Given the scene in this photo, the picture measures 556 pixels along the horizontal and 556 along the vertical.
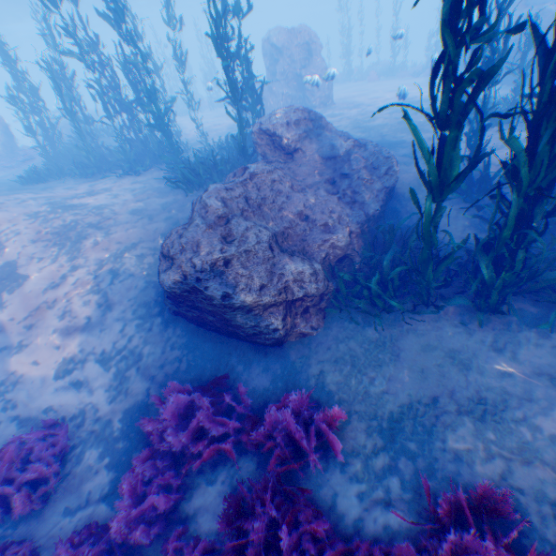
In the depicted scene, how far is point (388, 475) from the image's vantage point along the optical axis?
12.3ft

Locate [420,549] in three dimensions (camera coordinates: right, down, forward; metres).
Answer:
(1.43, 2.73, 3.06)

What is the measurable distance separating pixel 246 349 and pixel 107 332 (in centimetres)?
320

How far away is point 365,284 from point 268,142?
4800mm

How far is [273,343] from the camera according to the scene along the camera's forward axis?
5779mm

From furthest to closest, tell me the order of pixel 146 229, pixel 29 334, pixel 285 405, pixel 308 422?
pixel 146 229 > pixel 29 334 > pixel 285 405 > pixel 308 422

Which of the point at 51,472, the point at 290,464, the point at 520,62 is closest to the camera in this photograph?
the point at 290,464

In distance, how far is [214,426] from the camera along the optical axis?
468cm

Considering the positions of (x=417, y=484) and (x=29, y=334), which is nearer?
(x=417, y=484)

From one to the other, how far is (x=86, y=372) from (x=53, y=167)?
45.0ft

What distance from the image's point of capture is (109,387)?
6064 mm

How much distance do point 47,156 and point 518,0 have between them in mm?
24397

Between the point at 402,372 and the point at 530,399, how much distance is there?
1.61 meters

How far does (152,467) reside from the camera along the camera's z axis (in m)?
4.70

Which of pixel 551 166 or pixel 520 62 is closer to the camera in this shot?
pixel 551 166

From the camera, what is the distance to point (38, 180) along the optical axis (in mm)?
13361

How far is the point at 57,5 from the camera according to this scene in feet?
31.8

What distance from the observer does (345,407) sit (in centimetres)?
456

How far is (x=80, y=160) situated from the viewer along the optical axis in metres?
15.0

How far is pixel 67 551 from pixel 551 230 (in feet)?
31.5

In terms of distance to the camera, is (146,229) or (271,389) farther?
(146,229)

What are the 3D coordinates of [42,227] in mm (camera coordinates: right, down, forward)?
(-6752, -1465, 8634)

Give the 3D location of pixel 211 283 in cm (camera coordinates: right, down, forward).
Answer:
(-116, 9, 523)
